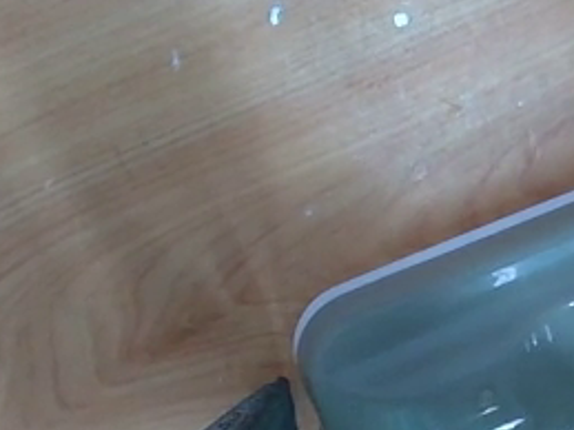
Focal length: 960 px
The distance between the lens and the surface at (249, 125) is 5.5 inches.
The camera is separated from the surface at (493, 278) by 5.4 inches.
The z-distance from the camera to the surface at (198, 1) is 5.3 inches.
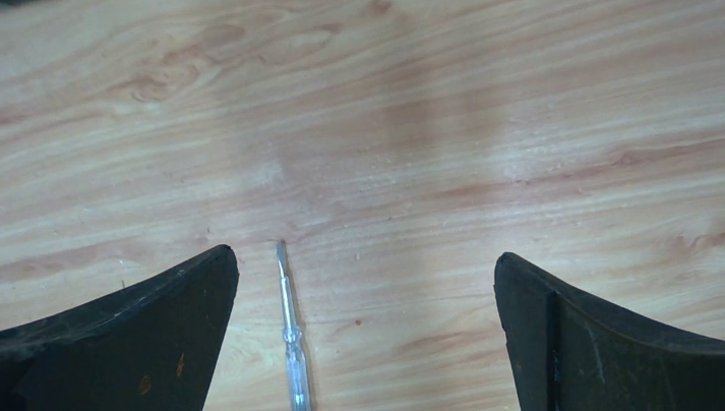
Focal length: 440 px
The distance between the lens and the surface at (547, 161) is 9.6 inches.
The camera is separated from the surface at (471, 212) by 10.1 inches.
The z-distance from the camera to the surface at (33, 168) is 11.7 inches.
